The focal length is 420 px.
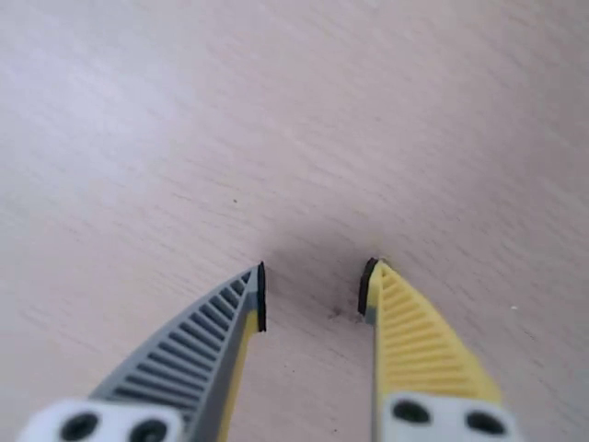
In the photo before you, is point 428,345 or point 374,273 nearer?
point 428,345

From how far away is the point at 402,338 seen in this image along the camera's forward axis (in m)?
0.096

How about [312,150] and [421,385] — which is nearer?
[421,385]

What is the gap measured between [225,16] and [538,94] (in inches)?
3.13

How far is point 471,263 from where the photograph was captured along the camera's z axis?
122mm

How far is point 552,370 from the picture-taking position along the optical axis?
134 mm

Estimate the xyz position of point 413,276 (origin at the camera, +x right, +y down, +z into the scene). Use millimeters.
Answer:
(38, 18, 124)

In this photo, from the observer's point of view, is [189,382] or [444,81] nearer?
[189,382]

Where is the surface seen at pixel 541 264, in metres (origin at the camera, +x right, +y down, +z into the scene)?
(0.074, 0.014, 0.121)

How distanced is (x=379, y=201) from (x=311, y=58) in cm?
4.2

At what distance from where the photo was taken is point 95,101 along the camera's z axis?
0.359 ft

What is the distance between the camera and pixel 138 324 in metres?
0.135

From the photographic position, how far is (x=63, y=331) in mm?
137

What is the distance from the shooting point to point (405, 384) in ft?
0.276

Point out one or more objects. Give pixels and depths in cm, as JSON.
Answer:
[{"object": "bare desk", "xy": [277, 110], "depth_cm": 10.8}]

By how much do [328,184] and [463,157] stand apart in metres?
0.036

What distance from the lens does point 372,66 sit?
0.104m

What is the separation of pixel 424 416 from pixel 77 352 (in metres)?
0.115
